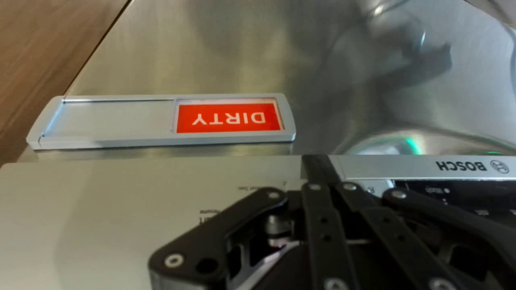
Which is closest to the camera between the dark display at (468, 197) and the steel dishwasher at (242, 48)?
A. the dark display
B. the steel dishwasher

A.

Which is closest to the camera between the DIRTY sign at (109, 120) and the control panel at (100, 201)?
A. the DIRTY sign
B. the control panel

B.

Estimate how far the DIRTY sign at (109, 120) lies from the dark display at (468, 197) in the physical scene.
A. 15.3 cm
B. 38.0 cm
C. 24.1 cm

C.

